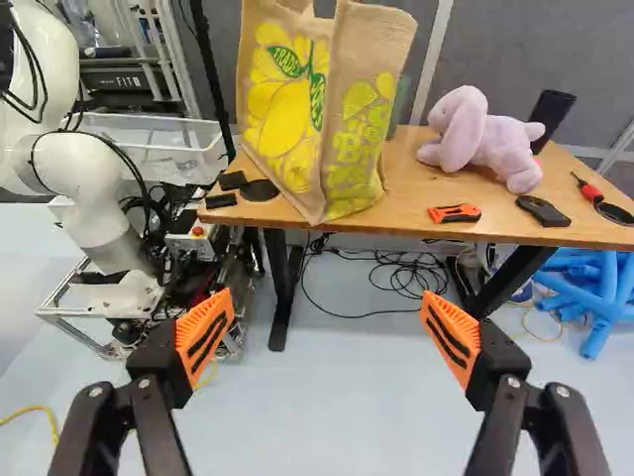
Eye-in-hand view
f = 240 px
Please tell me the depth of pixel [500, 304] as seen from the camera. No need to be exact. 97 centimetres
Please tell me the depth of pixel [331, 92] as seen from the camera. No need to be exact. 33 centimetres
Please tell me the depth of pixel [94, 353] as seen from the camera. No need to be exact. 93 centimetres
Please tell me the depth of pixel [143, 455] as seen from the camera. No need to be exact. 8 centimetres
Please tell me the depth of pixel [500, 389] as seen from the camera. No need to be exact. 10 centimetres
Please tell me the depth of pixel [439, 180] as seen from the camera. No need to be exact. 61 centimetres
